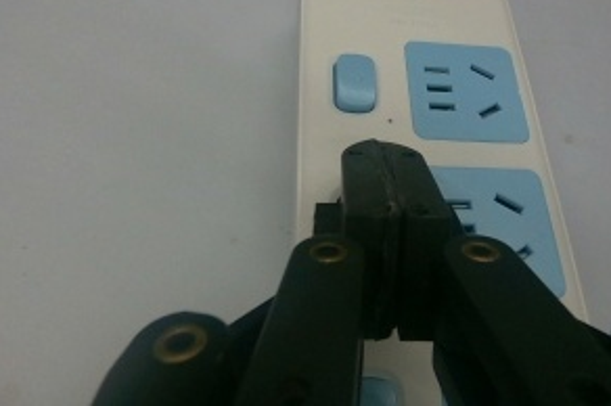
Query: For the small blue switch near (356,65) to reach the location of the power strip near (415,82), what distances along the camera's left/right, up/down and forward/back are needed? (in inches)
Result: right 0.7 in; down 0.2 in; forward 0.1 in
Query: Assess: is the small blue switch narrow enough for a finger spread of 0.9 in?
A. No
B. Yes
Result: B
